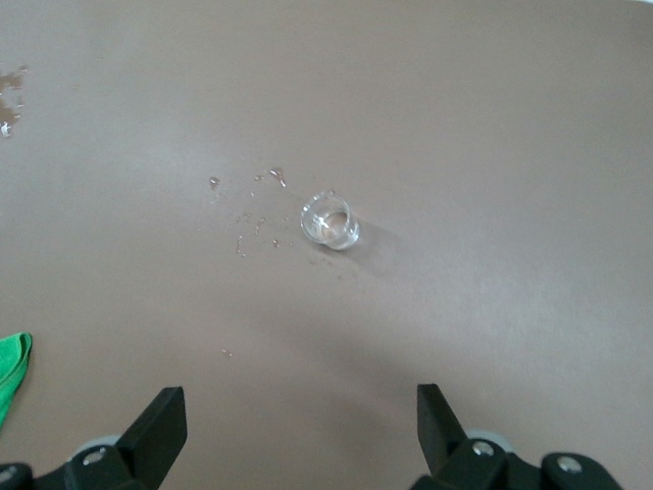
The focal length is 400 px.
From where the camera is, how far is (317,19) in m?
0.504

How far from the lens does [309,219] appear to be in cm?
45.6

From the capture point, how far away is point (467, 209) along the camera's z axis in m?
0.409

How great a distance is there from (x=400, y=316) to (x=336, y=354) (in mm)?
80

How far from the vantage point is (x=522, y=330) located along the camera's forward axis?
37.4cm

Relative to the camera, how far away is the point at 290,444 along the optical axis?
1.375 ft

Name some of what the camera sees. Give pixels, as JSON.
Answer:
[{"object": "tiny clear glass cup", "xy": [331, 222]}]

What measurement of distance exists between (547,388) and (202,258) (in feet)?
1.309

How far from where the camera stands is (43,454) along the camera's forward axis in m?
0.508

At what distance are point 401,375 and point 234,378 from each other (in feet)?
0.625

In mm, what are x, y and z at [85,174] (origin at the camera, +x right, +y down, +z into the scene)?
(-359, -107, 577)

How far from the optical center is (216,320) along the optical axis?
1.545ft

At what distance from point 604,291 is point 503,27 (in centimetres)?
29.8

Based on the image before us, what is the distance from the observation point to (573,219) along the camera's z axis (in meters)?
0.378

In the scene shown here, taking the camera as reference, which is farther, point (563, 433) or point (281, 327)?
point (281, 327)

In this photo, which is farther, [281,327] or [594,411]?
[281,327]

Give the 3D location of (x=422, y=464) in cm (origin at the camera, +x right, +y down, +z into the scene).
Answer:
(9.1, 21.1, 37.8)

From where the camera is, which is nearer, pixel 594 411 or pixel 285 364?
pixel 594 411
